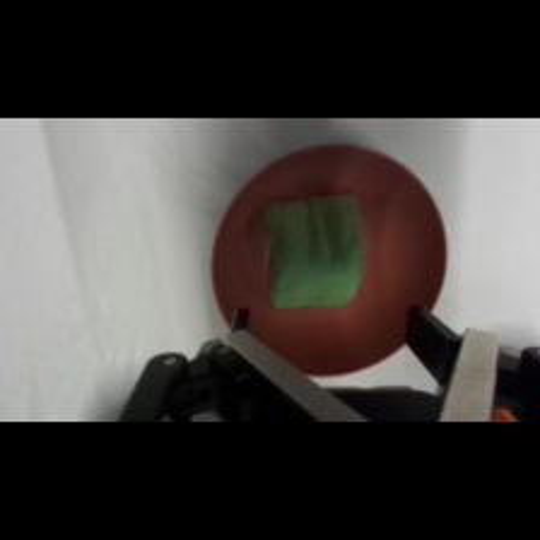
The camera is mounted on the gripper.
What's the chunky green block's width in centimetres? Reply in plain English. That'd be about 7.4 centimeters.
